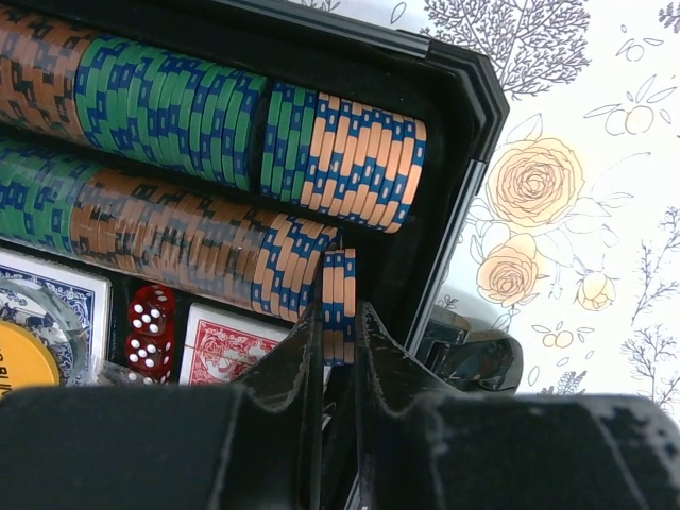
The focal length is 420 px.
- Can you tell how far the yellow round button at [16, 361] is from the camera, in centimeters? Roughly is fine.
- 18 centimeters
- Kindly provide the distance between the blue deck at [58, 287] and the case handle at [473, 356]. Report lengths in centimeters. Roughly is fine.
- 18 centimeters
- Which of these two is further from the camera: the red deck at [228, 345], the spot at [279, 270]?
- the red deck at [228, 345]
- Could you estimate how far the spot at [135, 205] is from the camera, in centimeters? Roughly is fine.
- 14 centimeters
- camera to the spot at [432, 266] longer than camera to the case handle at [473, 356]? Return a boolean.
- false
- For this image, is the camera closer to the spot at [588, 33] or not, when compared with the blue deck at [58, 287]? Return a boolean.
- true
